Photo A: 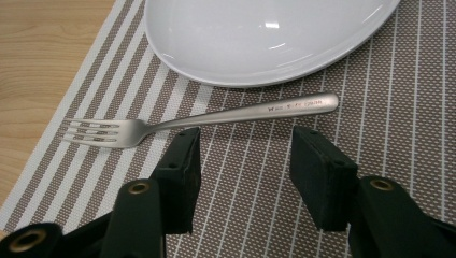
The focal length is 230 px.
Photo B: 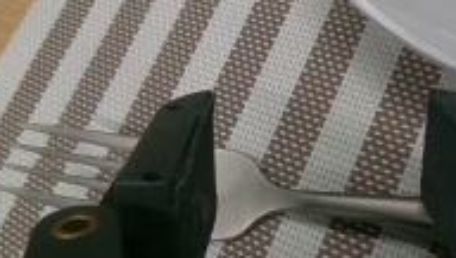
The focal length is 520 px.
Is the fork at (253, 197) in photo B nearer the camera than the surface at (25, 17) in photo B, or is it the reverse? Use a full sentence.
The nearer to the camera, of the fork at (253, 197) in photo B and the surface at (25, 17) in photo B, is the fork at (253, 197) in photo B.

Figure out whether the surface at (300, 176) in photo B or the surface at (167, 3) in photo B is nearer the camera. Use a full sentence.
Between the surface at (167, 3) in photo B and the surface at (300, 176) in photo B, the one more in the foreground is the surface at (300, 176) in photo B.

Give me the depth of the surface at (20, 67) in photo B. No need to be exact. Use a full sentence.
By my estimate, the surface at (20, 67) in photo B is 18cm from the camera.

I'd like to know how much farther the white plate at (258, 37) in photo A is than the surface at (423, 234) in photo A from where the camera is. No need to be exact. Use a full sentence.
Relative to the surface at (423, 234) in photo A, the white plate at (258, 37) in photo A is further back by 13cm.

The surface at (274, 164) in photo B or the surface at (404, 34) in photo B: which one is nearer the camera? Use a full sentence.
Of the two, the surface at (274, 164) in photo B and the surface at (404, 34) in photo B, the one nearest the camera is the surface at (404, 34) in photo B.

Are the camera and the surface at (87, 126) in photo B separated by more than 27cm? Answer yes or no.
no

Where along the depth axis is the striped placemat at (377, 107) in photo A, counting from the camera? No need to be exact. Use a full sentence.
The distance from the camera to the striped placemat at (377, 107) in photo A comes out to 14cm.

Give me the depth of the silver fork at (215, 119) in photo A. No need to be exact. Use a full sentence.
The camera sees the silver fork at (215, 119) in photo A at a depth of 15cm.

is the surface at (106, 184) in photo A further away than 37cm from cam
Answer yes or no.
no

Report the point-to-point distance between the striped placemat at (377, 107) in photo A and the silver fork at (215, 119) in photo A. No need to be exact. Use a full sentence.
The Euclidean distance from the striped placemat at (377, 107) in photo A to the silver fork at (215, 119) in photo A measures 10cm.

